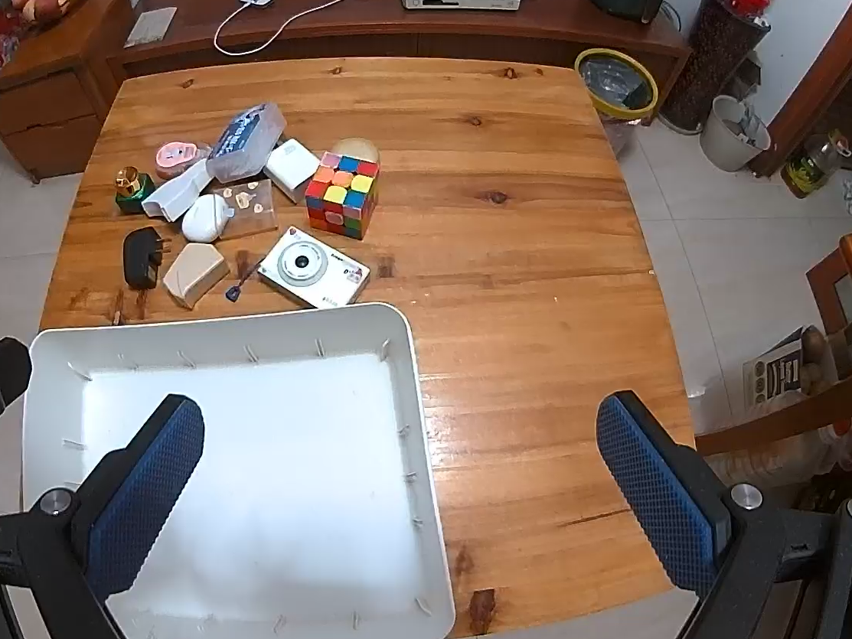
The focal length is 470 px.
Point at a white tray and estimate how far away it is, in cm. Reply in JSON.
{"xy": [302, 540], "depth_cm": 31.9}
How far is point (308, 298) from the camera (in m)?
0.400
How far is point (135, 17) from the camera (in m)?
1.127
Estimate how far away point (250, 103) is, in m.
0.537
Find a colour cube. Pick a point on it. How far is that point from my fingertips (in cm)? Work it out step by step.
Where the fingertips would meet: pixel (405, 391), depth ≈ 12.9 cm
Colour cube: pixel (341, 194), depth ≈ 41.2 cm
Forward = object depth − fingertip depth = 41.2 − 12.9 = 28.3 cm
Right of the fingertips ≈ -5.4 cm
Down from the fingertips ≈ -9.5 cm
Distance = √(forward² + right² + down²) = √(28.3² + (-5.4)² + (-9.5)²) = 30.3 cm
